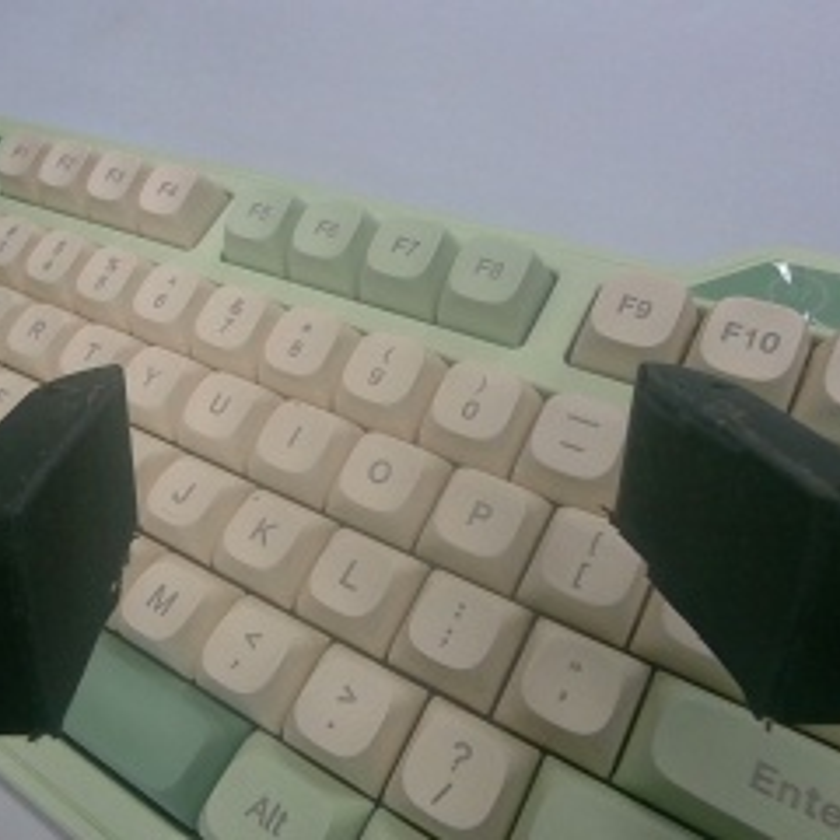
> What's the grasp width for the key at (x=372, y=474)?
1.7 cm
